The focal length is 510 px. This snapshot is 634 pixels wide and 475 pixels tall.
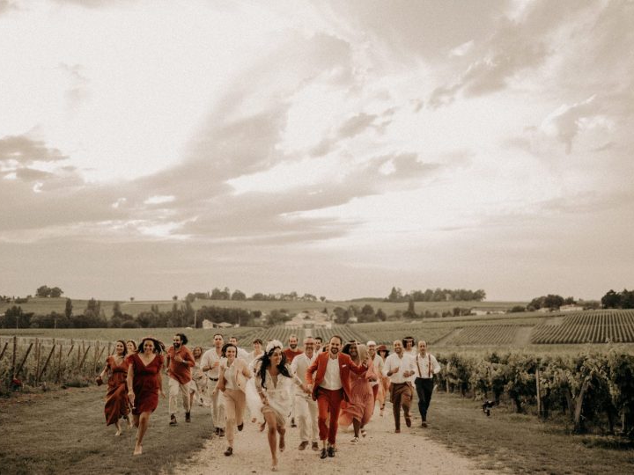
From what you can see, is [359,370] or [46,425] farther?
[46,425]

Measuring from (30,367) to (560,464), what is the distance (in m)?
19.6

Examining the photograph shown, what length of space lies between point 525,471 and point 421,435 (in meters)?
3.57

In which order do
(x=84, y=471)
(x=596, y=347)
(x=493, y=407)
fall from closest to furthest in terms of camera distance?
(x=84, y=471) → (x=596, y=347) → (x=493, y=407)

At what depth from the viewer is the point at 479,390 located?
20335 mm

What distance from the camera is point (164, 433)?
37.9 feet

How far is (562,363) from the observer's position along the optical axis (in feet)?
50.8

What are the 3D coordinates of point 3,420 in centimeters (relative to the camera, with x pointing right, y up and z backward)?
(-768, -451, -1241)

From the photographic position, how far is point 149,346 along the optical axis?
31.8 ft

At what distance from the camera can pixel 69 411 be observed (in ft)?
47.7

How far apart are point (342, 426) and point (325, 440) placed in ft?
9.37

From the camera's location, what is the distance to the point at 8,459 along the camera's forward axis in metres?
8.61

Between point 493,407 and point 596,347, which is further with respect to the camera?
point 493,407

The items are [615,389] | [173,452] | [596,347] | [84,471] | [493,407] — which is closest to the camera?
[84,471]

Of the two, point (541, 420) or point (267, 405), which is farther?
point (541, 420)

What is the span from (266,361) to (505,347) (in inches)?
2457

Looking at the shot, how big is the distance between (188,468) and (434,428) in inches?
261

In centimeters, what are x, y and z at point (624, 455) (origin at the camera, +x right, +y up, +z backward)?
(583, -414, -961)

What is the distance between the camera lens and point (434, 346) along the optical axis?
74.3 metres

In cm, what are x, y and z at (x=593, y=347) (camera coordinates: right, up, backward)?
(722, -288, -1325)

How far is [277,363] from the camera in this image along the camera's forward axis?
915 centimetres

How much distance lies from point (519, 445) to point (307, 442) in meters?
4.34

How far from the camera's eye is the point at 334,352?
9929 millimetres
